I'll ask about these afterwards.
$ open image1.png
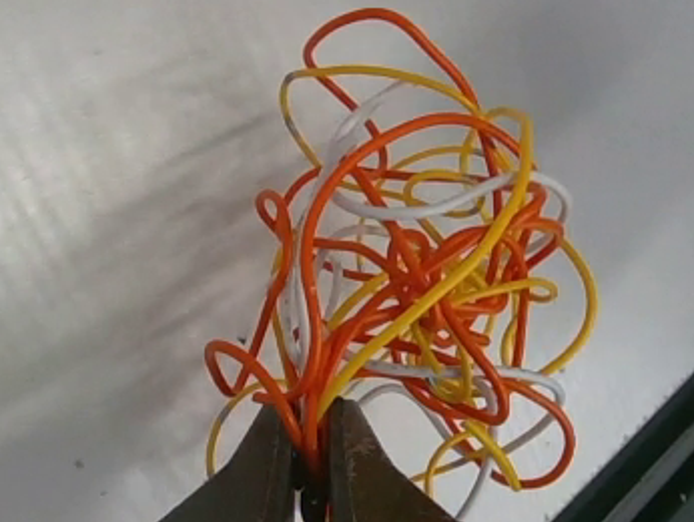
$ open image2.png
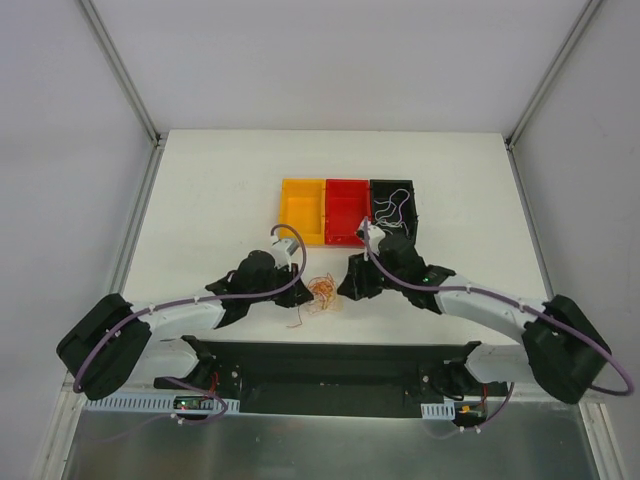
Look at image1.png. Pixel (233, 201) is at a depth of 174 millimetres.
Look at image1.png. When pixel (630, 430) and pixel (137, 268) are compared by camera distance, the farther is pixel (630, 430).
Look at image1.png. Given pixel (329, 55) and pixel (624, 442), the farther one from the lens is pixel (624, 442).
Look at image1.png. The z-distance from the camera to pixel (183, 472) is 167 millimetres.
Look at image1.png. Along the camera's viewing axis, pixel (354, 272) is 175 millimetres out.
